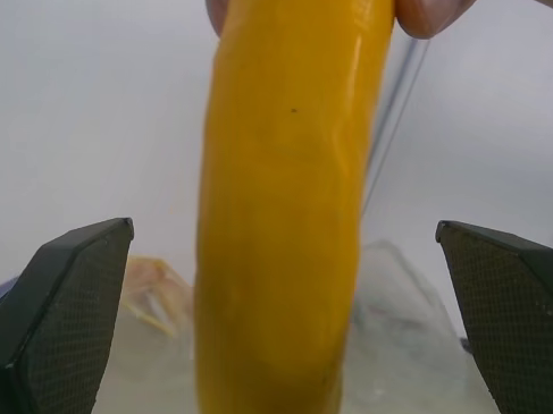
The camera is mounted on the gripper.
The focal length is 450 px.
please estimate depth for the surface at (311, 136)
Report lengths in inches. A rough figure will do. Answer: 3
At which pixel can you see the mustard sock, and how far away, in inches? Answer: No mustard sock visible
